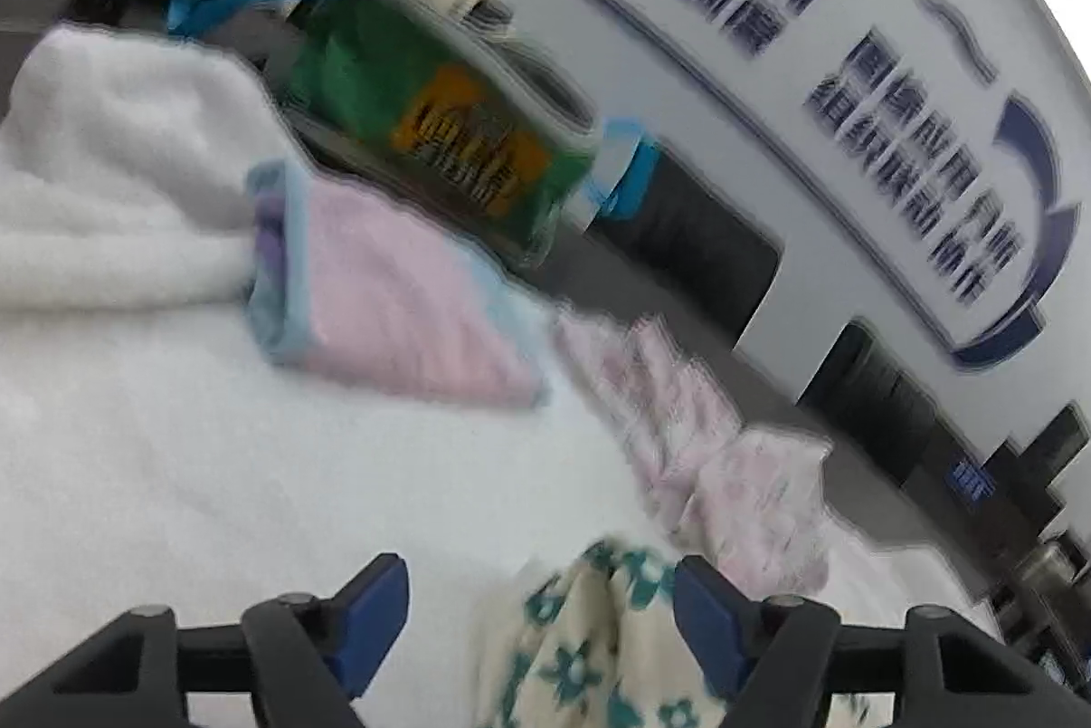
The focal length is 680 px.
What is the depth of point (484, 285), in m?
0.402
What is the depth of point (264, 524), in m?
0.201
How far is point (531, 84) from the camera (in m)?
0.508
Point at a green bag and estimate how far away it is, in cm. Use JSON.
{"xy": [461, 116], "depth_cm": 50.4}
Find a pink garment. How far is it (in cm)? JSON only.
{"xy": [737, 496], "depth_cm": 39.6}
